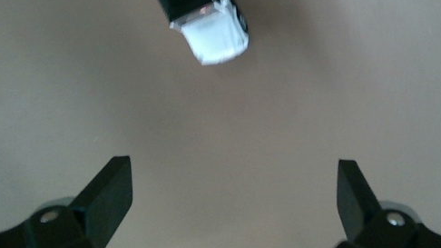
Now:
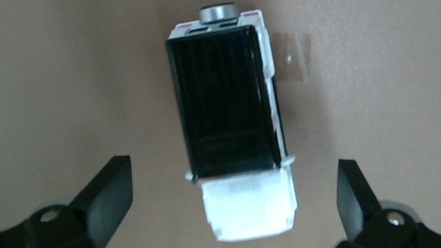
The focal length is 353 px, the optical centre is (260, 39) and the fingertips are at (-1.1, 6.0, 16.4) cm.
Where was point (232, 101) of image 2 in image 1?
out of view
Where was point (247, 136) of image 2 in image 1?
out of view
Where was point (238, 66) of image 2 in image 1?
out of view
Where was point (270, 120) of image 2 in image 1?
out of view
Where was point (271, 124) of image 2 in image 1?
out of view
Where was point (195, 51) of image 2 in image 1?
out of view
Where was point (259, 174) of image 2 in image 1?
[211, 17]
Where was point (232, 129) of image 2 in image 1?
out of view
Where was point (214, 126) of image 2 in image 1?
out of view
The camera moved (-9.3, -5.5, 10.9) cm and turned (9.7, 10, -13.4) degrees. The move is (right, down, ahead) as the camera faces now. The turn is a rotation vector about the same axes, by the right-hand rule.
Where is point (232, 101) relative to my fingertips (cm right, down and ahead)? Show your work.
Same point in image 1: out of view, so can't triangulate
Depth ≈ 16.6 cm
Right of the camera = (x - centre x) · depth / focal length = (232 - 260) · 16.6 / 353 = -1.3 cm
Down from the camera = (y - centre y) · depth / focal length = (101 - 39) · 16.6 / 353 = 2.9 cm
From the fingertips = (right, down, depth) - fingertips = (-1.3, 2.9, 16.6) - (-1.1, 6.0, 16.4) = (-0.2, -3.1, 0.2) cm
Is that point where the fingertips would close? no
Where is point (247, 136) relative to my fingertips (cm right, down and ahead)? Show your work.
Same point in image 1: out of view, so can't triangulate
Depth ≈ 16.7 cm
Right of the camera = (x - centre x) · depth / focal length = (247 - 260) · 16.7 / 353 = -0.6 cm
Down from the camera = (y - centre y) · depth / focal length = (136 - 39) · 16.7 / 353 = 4.6 cm
From the fingertips = (right, down, depth) - fingertips = (-0.6, 4.6, 16.7) - (-1.1, 6.0, 16.4) = (0.5, -1.4, 0.3) cm
Is that point where the fingertips would close? maybe
